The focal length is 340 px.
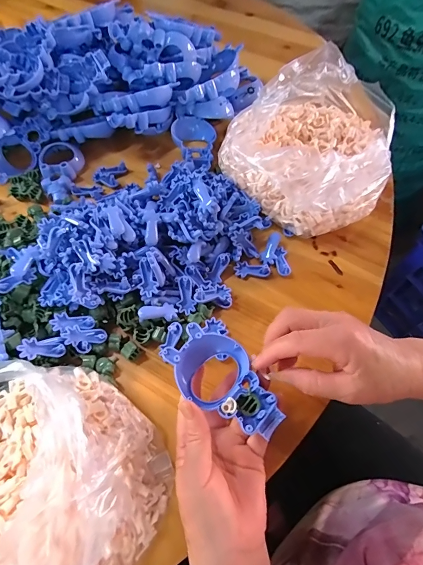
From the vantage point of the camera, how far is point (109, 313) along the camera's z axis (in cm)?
36.0

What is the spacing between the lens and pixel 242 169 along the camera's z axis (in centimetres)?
40.2

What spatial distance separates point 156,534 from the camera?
0.924 feet

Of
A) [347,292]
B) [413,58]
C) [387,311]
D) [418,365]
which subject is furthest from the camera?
[387,311]

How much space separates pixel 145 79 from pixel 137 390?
411 mm

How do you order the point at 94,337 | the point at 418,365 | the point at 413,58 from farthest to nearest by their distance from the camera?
1. the point at 413,58
2. the point at 94,337
3. the point at 418,365

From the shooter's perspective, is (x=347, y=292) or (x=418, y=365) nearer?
(x=418, y=365)

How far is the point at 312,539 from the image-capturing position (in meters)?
0.361

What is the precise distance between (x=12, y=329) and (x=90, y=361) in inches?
3.25

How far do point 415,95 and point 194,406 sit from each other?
915mm

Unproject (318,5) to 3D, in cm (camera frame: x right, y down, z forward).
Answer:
(31.5, -81.7, 101.7)

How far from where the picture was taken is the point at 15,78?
411mm

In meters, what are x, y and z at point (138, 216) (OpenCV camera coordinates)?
(-0.078, -0.071, 0.367)

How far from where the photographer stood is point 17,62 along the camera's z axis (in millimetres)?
424

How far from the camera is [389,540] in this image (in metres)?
0.302

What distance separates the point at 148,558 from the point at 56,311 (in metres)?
0.230

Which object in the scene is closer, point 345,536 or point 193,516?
point 193,516

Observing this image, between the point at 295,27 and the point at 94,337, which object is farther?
the point at 295,27

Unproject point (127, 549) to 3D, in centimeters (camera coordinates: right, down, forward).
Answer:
(-6.4, 20.5, 26.3)

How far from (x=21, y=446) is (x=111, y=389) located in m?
0.078

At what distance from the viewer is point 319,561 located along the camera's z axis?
13.51 inches

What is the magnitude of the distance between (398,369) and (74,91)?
1.673 feet

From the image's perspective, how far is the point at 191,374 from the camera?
0.937 feet
